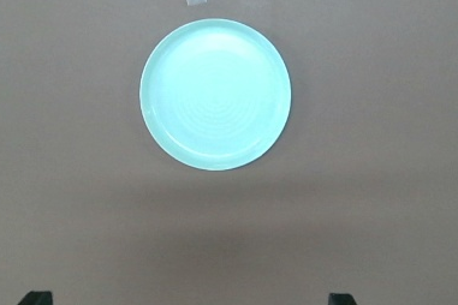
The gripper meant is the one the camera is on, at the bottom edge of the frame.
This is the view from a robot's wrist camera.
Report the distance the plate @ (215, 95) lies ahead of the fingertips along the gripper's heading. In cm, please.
42.1

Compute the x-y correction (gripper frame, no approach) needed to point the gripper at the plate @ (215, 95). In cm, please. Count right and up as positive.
[0.3, 6.5]

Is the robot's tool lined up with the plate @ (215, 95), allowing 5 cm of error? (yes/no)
No.

